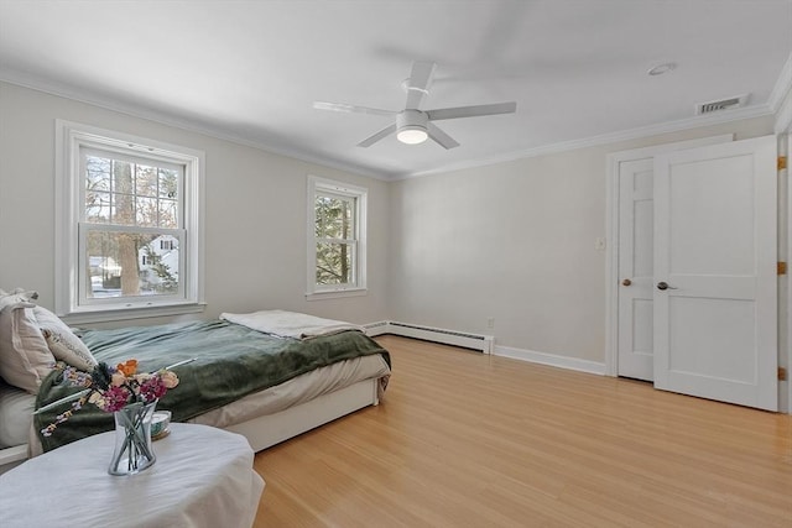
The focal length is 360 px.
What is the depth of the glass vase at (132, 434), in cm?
112.2
